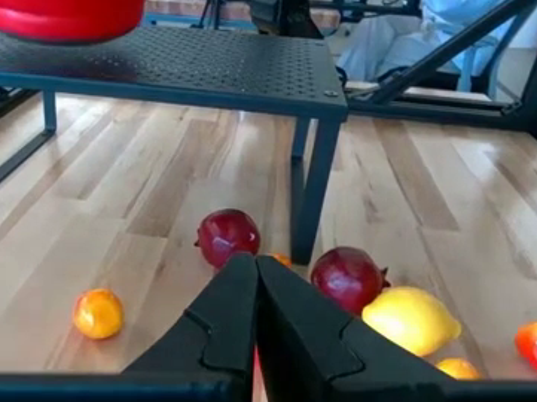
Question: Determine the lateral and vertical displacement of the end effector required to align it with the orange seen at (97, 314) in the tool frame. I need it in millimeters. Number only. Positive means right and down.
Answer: -83, 117

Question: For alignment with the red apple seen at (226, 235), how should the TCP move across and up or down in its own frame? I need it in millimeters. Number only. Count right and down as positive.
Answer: 1, 94

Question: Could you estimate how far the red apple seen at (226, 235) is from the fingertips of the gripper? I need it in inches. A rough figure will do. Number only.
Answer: 10

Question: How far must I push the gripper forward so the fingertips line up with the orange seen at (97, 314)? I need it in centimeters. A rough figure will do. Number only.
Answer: 17

